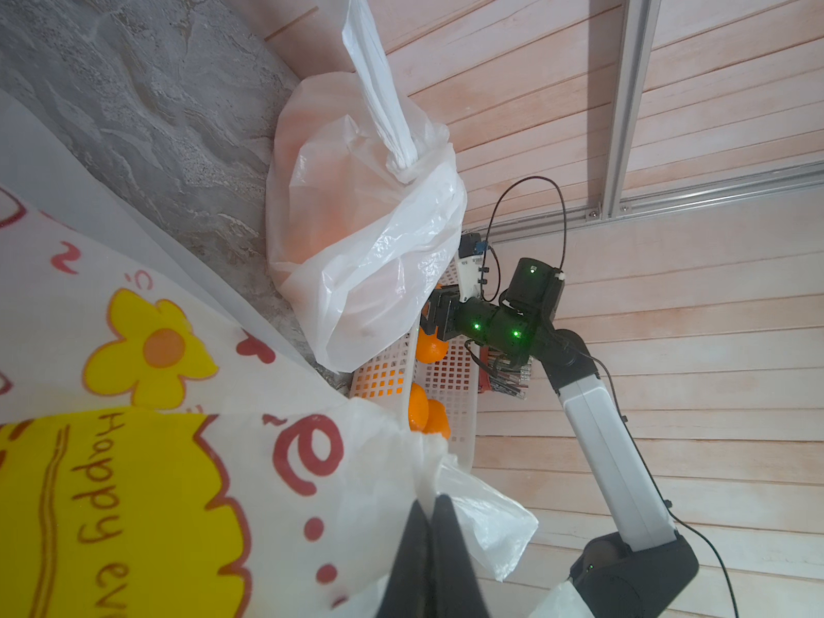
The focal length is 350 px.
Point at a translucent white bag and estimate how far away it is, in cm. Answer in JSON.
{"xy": [364, 185], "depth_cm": 29.8}
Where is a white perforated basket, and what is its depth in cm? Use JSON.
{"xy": [447, 378], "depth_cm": 62.0}
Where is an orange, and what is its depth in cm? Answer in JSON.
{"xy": [419, 400], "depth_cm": 49.4}
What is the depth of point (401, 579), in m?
0.066
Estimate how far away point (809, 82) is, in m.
0.478
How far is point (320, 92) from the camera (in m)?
0.324
